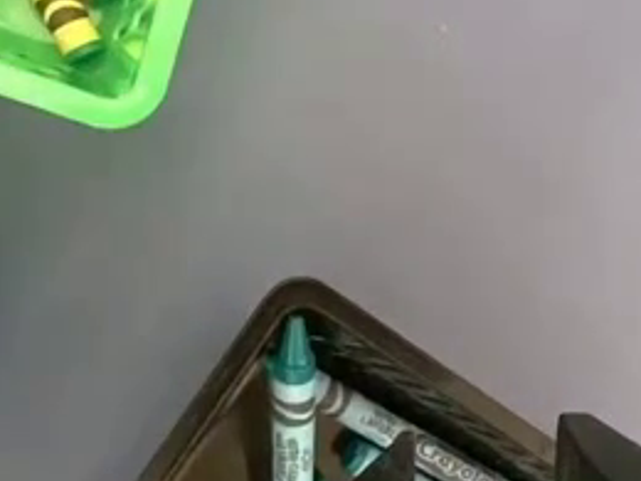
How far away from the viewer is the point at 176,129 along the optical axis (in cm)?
18.7

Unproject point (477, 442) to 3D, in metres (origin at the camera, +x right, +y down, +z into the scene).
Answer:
(0.038, 0.049, 0.189)

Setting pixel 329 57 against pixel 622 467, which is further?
pixel 329 57

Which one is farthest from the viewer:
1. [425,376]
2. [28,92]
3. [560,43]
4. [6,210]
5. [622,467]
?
[560,43]

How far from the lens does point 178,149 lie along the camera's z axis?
0.188 m

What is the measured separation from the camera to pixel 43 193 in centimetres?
18.2

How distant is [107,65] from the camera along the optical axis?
0.165 metres

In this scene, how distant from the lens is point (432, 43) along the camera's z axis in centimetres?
19.8

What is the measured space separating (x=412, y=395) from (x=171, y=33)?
0.307 feet

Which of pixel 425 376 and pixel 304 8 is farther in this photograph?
pixel 304 8

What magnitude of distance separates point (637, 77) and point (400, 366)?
0.378 feet

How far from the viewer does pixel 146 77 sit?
12.9 cm

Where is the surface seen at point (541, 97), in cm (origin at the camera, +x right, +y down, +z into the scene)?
(5.7, -3.7, 20.6)

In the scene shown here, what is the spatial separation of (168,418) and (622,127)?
0.140 metres

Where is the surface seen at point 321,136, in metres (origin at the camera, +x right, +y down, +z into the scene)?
(0.001, -0.024, 0.194)

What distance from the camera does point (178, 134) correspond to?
0.187 metres

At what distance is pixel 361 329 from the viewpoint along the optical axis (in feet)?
0.465

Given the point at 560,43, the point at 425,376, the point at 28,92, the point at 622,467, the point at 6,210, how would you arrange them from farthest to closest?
the point at 560,43 → the point at 6,210 → the point at 425,376 → the point at 28,92 → the point at 622,467

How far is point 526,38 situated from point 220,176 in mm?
85

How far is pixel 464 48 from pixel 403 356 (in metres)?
0.091

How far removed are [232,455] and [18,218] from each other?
7.4 cm

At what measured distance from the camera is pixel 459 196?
20.3 centimetres
